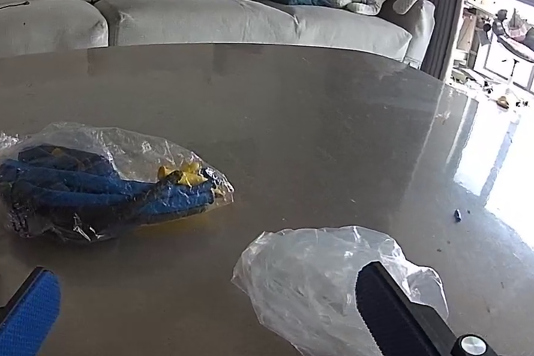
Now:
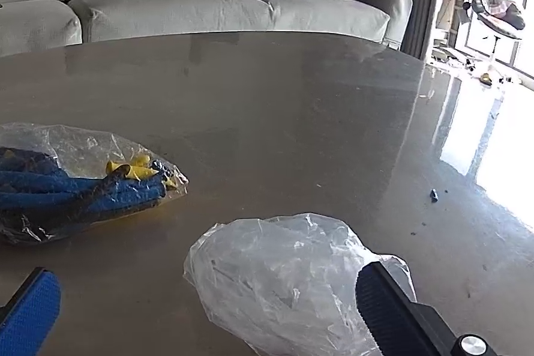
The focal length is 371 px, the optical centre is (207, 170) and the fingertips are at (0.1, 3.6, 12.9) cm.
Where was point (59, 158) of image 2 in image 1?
[114, 160]
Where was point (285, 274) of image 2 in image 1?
[338, 281]
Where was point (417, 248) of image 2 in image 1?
[443, 264]
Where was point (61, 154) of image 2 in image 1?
[115, 156]
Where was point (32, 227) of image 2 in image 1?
[83, 226]
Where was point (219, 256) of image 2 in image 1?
[274, 262]
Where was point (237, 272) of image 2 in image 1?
[288, 279]
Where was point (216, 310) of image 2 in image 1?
[266, 313]
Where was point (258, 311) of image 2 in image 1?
[310, 315]
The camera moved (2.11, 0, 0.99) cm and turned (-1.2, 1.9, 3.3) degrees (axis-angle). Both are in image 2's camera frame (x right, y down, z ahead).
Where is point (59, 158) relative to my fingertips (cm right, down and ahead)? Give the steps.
Same point in image 1: (114, 160)
Lens distortion: too large to triangulate
Estimated depth ≈ 19.2 cm
Right of the camera ≈ -8.1 cm
Down from the camera ≈ -0.7 cm
From the fingertips = (right, down, depth) - fingertips = (-8.1, -0.7, 19.2) - (0.1, 3.6, 12.9) = (-8.2, -4.3, 6.3) cm
Between the fingers? no
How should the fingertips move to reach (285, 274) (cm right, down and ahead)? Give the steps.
Same point in image 1: (338, 281)
Lens distortion: too large to triangulate
Estimated depth ≈ 13.9 cm
Right of the camera ≈ 3.1 cm
Down from the camera ≈ 4.1 cm
From the fingertips = (right, down, depth) - fingertips = (3.1, 4.1, 13.9) - (0.1, 3.6, 12.9) = (3.0, 0.5, 1.0) cm
Between the fingers? maybe
